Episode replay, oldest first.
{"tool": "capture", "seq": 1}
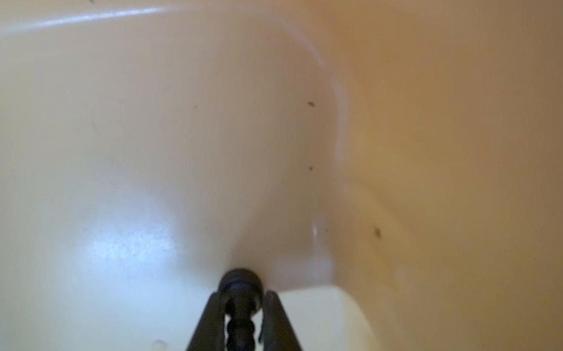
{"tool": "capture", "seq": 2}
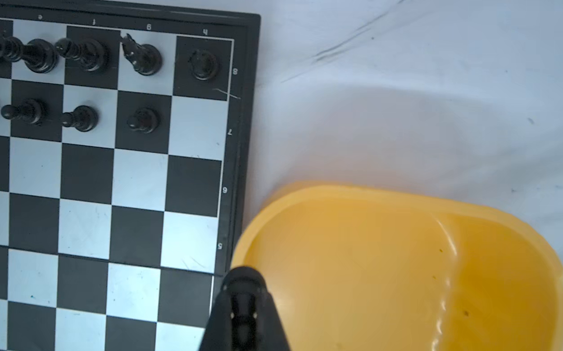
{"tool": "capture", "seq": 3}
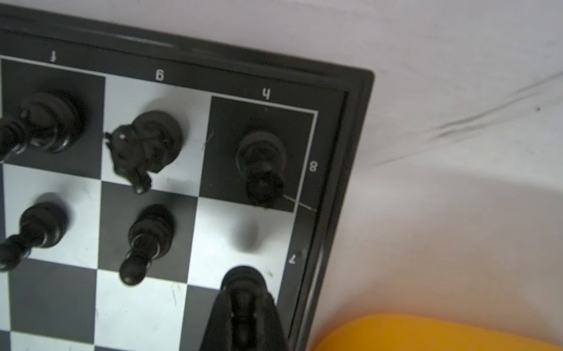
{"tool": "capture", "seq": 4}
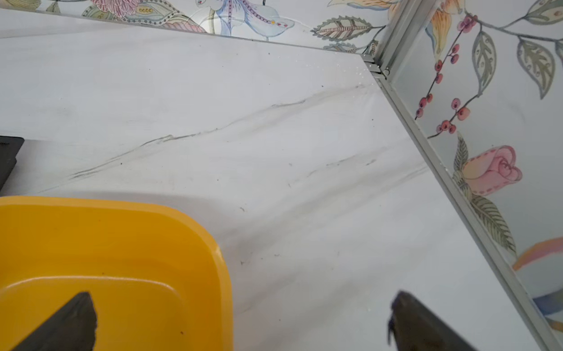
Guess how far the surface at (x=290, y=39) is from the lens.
Around 517 mm.

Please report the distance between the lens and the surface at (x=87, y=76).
Around 313 mm.

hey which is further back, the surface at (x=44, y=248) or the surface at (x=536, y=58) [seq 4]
That's the surface at (x=536, y=58).

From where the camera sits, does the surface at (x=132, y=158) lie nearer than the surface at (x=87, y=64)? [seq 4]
yes

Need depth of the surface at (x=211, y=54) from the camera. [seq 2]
It's about 172 mm away.

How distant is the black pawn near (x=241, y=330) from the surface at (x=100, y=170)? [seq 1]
About 61 mm apart.

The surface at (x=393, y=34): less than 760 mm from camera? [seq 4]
yes

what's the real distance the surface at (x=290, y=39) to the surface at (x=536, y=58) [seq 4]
Roughly 323 mm in a straight line.

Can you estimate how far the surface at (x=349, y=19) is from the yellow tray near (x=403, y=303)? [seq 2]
approx 187 mm

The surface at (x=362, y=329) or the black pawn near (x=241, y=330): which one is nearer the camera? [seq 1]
The black pawn near (x=241, y=330) is in front.

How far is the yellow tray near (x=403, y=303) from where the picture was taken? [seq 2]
237 mm from the camera.

